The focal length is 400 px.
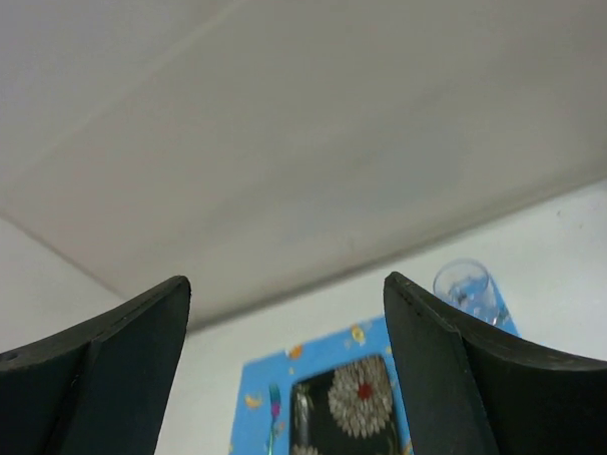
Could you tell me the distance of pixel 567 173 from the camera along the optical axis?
69.9 centimetres

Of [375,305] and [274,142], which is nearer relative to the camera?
[274,142]

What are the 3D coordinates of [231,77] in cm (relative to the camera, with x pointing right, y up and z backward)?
(-11.5, 23.9, -63.3)

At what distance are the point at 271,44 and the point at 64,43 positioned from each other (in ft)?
1.082

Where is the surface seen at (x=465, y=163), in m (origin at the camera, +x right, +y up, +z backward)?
(0.286, 0.113, -0.703)

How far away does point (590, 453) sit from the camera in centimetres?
4.9

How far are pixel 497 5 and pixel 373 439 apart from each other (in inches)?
25.31

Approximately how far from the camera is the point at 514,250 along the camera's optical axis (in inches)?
26.36

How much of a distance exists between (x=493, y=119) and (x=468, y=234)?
215mm

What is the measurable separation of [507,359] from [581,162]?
0.770 metres

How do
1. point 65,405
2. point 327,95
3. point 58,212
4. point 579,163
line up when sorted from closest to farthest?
point 65,405, point 327,95, point 579,163, point 58,212

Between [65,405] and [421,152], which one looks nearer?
[65,405]

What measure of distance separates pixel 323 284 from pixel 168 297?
2.578 feet

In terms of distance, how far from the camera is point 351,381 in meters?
0.671

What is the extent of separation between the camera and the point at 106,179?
0.782m

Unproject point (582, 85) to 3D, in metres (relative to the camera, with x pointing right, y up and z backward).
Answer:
(0.424, 0.216, -0.603)

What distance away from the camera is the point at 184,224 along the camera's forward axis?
84.7 cm

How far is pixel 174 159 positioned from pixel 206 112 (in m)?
0.123

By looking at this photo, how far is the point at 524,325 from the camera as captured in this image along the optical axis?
57.7 centimetres

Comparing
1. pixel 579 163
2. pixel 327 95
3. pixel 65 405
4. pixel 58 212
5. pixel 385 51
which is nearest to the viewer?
pixel 65 405

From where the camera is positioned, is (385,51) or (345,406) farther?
(345,406)

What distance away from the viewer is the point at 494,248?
0.697 m

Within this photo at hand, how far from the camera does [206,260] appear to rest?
3.002ft
